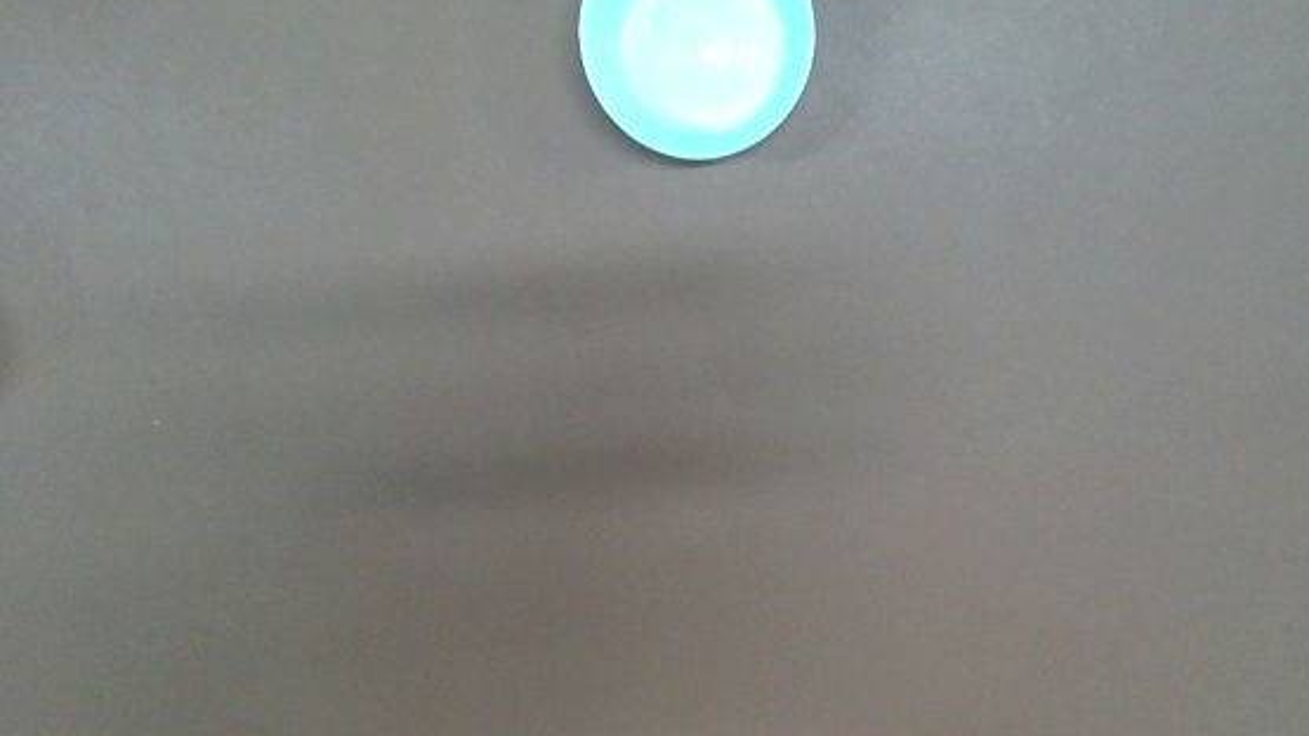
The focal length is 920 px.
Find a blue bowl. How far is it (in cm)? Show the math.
Position in the image: (694, 31)
Opposite edges: (579, 33), (814, 33)
Apparent span = 814 - 579 = 235 px
True span ≈ 12.3 cm
Distance = focal length * true span / apparent span = 920 * 12.3 / 235 = 48.2 cm
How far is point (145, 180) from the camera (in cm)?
52.5
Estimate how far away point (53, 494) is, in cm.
57.9
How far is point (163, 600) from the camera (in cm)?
60.0
